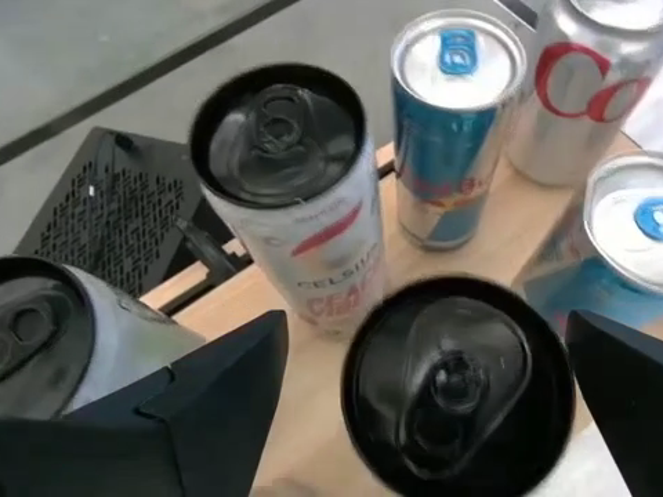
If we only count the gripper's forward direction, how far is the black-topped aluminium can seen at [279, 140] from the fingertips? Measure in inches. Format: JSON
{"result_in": 1.6}
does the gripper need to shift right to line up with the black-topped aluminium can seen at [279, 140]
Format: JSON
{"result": false}
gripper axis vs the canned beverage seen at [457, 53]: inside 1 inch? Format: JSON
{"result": false}
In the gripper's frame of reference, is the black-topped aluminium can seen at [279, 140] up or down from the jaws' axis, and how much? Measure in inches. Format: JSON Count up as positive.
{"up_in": 1.6}
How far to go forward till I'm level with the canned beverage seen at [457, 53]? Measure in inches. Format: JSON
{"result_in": 3.6}
